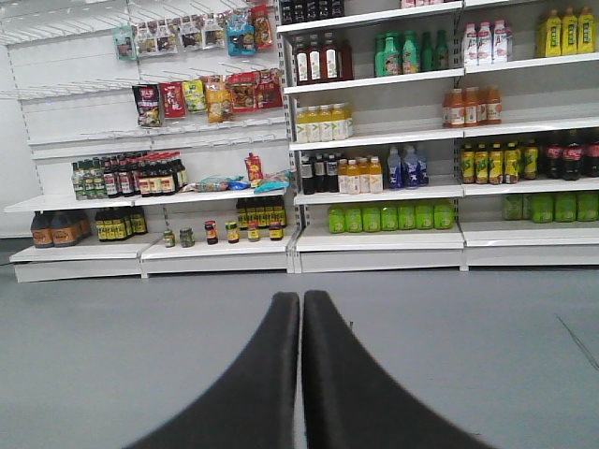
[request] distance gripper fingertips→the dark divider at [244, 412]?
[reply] approx 55 mm
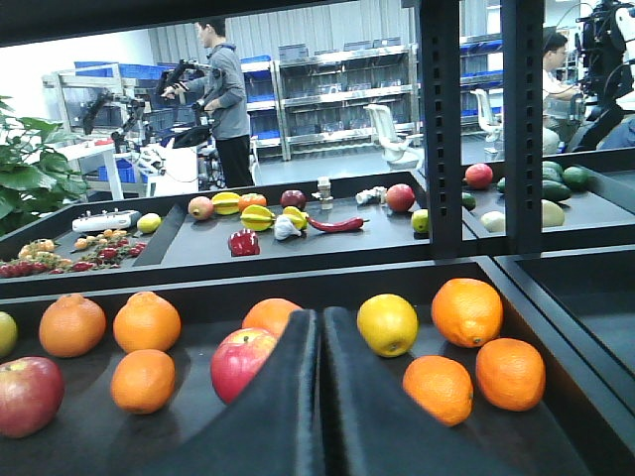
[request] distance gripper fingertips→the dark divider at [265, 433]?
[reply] approx 54 mm
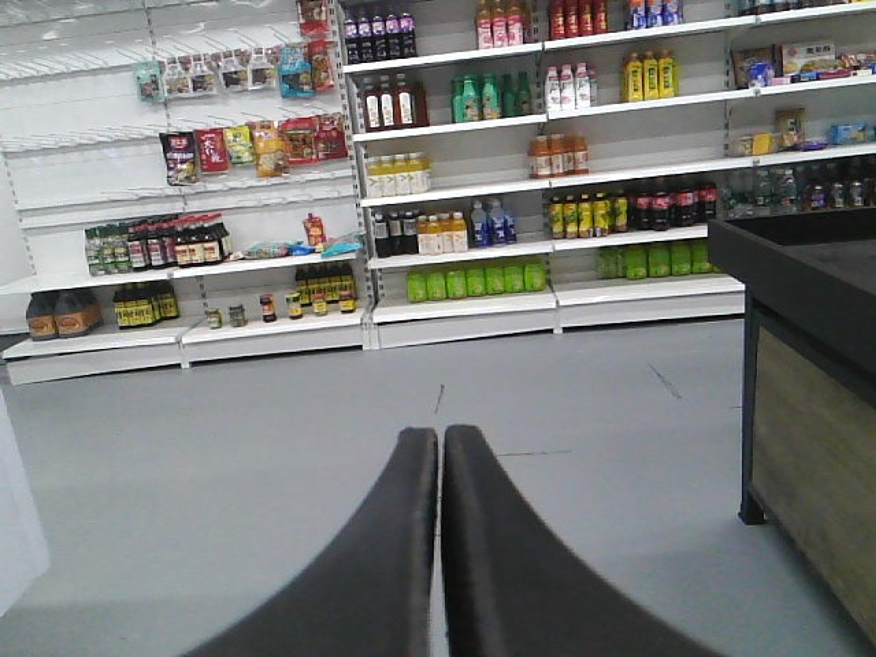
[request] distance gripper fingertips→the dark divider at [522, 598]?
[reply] approx 53 mm
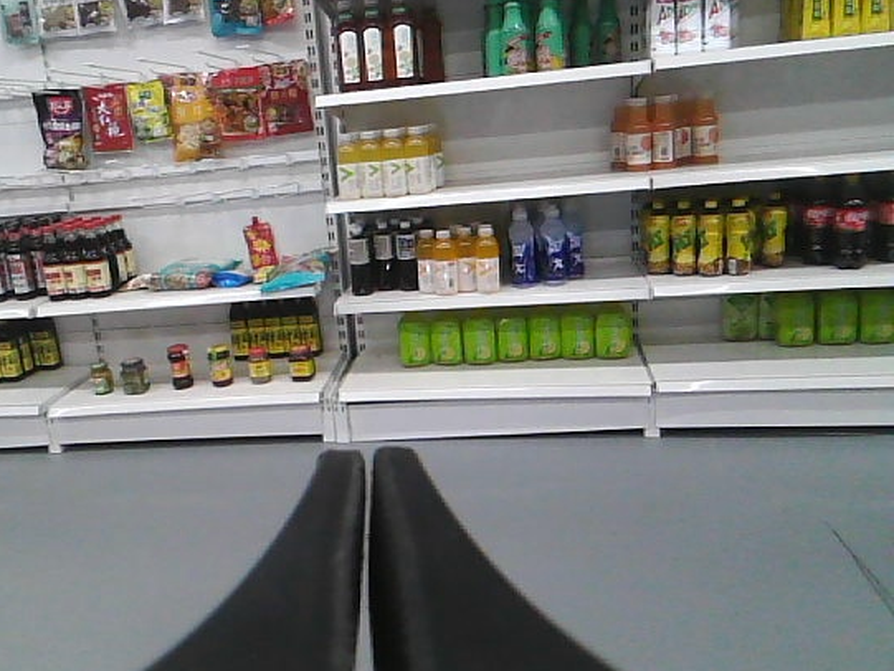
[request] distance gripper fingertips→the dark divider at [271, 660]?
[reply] approx 54 mm
